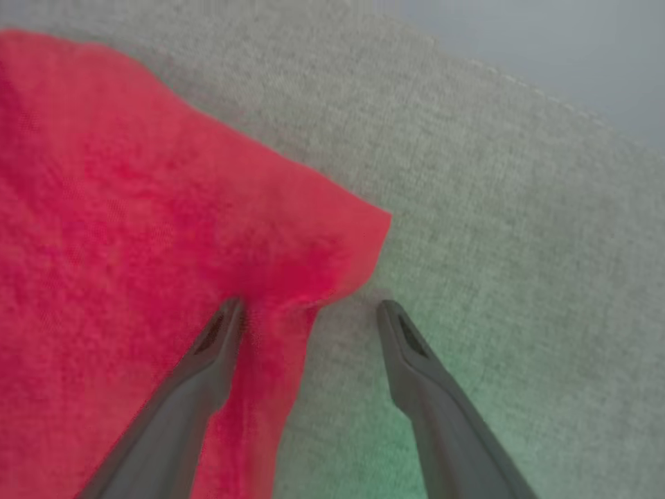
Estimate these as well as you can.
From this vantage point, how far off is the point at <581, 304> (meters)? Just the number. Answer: 0.122
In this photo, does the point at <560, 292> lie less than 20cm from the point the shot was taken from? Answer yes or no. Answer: Yes
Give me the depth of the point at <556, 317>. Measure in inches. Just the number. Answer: 4.8
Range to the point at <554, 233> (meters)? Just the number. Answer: 0.121
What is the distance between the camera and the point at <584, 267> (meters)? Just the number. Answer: 0.122
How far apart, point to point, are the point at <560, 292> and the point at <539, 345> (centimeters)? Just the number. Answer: 2.0
